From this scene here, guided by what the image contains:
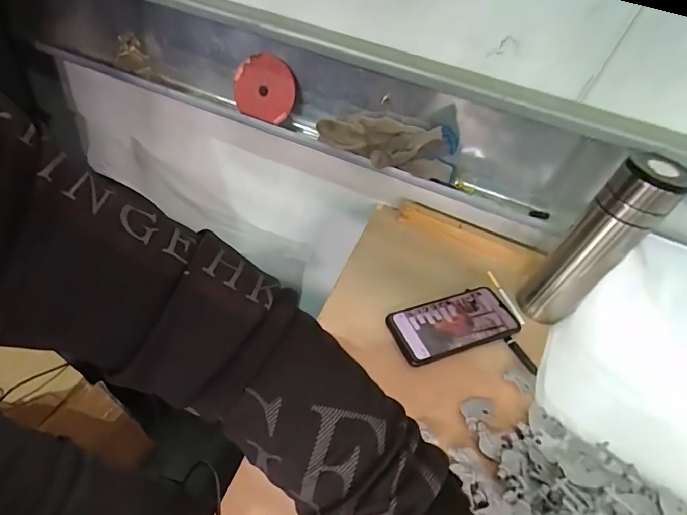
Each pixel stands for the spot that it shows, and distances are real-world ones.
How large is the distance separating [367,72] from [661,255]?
0.421 m

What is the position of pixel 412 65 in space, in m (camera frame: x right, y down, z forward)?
(0.085, -0.242, 0.518)

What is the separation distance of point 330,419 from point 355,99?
20.75 inches

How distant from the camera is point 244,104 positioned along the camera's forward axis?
651 mm

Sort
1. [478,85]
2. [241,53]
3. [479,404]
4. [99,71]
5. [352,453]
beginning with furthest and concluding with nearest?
1. [99,71]
2. [241,53]
3. [478,85]
4. [479,404]
5. [352,453]

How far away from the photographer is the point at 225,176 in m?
0.775

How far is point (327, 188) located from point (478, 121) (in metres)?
0.464

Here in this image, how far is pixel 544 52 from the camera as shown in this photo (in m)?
0.577

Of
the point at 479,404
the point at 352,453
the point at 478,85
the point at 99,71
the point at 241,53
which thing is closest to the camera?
the point at 352,453

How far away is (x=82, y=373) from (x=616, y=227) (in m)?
0.735

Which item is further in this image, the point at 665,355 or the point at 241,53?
the point at 241,53

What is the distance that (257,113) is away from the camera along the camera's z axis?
65.7 cm

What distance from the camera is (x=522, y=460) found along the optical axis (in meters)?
0.436

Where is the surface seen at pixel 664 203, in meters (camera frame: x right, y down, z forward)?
(0.335, -0.057, 0.455)

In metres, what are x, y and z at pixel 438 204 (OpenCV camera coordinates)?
(0.146, -0.083, 0.645)

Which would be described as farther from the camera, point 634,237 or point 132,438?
point 132,438

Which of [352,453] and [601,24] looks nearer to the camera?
[352,453]

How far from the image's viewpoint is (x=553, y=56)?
1.951 feet

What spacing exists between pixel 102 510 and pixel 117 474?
35 millimetres

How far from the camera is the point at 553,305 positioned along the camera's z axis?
0.580m

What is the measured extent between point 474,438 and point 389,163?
1.233 ft

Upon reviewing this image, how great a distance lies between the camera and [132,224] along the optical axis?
192 mm

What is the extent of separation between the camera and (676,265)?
0.513 m
